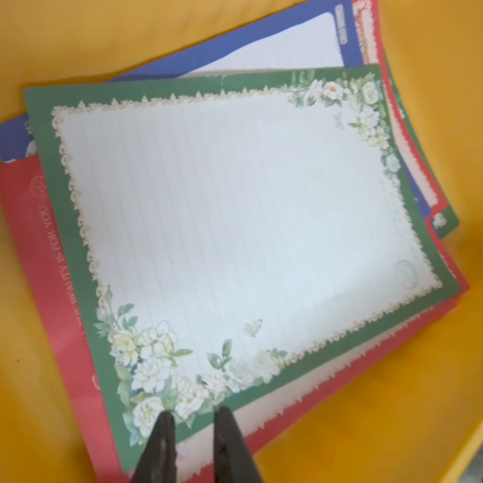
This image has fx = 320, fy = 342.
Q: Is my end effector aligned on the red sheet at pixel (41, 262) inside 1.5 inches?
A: no
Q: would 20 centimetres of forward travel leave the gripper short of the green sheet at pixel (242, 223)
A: no
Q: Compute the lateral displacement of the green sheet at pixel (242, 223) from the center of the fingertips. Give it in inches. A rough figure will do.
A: right 1 inch
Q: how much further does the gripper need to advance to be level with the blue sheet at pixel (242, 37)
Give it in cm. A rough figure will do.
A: 15 centimetres
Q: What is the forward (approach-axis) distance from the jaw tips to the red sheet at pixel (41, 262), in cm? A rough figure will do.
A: 6 centimetres
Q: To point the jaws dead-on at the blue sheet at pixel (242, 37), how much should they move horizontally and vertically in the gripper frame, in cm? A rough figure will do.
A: right 3 centimetres; up 10 centimetres
